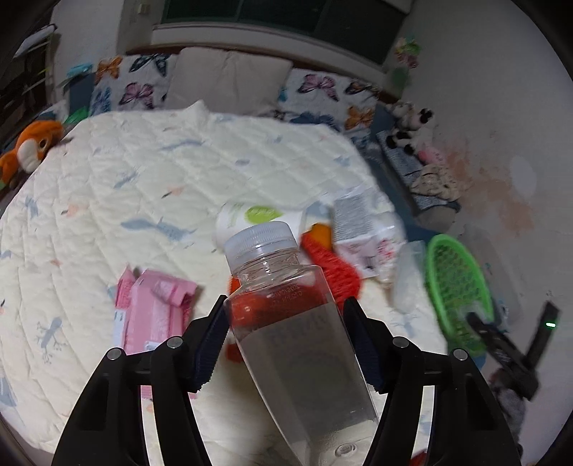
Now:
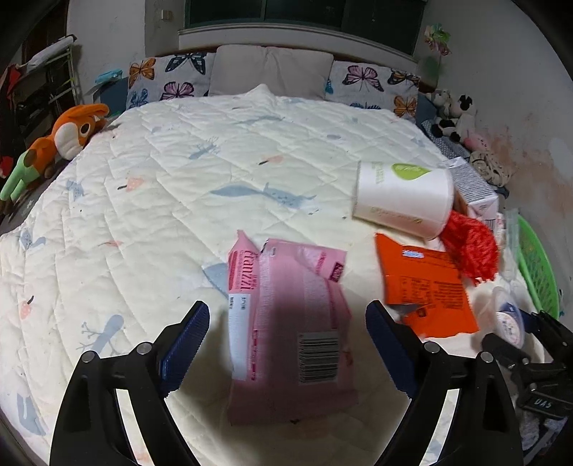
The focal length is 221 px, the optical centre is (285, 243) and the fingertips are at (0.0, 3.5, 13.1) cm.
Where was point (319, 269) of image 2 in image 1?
[172, 297]
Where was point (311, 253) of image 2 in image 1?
[166, 285]
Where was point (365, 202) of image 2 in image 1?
[221, 242]
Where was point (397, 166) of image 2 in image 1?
[252, 210]
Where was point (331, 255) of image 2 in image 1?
[182, 286]
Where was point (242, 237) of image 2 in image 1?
[128, 268]
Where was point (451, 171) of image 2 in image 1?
[337, 203]
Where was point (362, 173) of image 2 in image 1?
[220, 217]
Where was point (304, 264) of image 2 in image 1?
[158, 293]
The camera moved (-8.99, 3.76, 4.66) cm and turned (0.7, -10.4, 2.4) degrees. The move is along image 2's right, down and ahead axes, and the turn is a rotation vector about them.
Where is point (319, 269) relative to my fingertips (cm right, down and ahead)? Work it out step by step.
Match in image 1: (172, 297)
Lens distortion: too large to triangulate
Estimated depth: about 14.6 cm
Right of the camera = (x - centre x) * depth / focal length = (319 - 285) * 14.6 / 221 = 2.2 cm
Down from the camera = (y - centre y) * depth / focal length = (269 - 243) * 14.6 / 221 = 1.7 cm
From the fingertips = (right, down, depth) - fingertips = (2.2, 1.7, 14.6) - (0.0, 3.5, 13.1) = (2.2, -1.8, 1.5) cm
Between the fingers? no
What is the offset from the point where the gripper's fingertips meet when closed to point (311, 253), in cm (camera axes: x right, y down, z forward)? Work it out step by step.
Match in image 1: (166, 285)
Lens distortion: too large to triangulate
Estimated depth: about 14.7 cm
Right of the camera = (x - centre x) * depth / focal length = (311 - 285) * 14.7 / 221 = 1.7 cm
Down from the camera = (y - centre y) * depth / focal length = (253 - 243) * 14.7 / 221 = 0.7 cm
From the fingertips = (right, down, depth) - fingertips = (1.7, 0.7, 14.7) - (0.0, 3.5, 13.1) = (1.7, -2.8, 1.6) cm
Between the fingers? no
